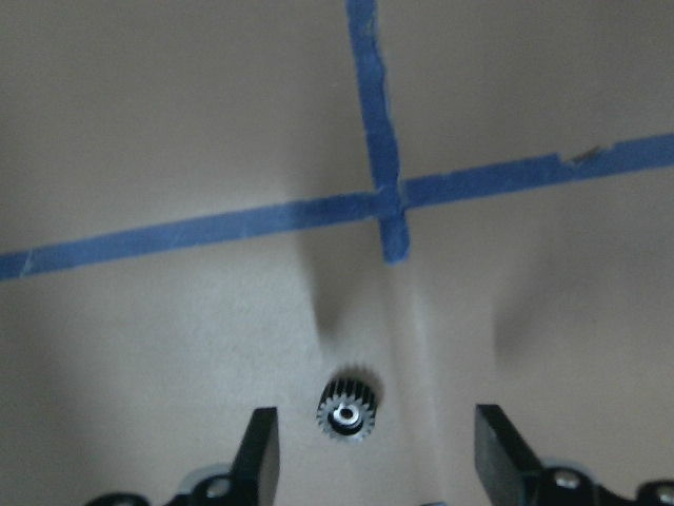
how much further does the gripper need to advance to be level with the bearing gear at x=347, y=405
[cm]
Around 2.3 centimeters forward.
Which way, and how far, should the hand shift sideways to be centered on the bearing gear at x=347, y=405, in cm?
0.9 centimeters to the left, roughly.
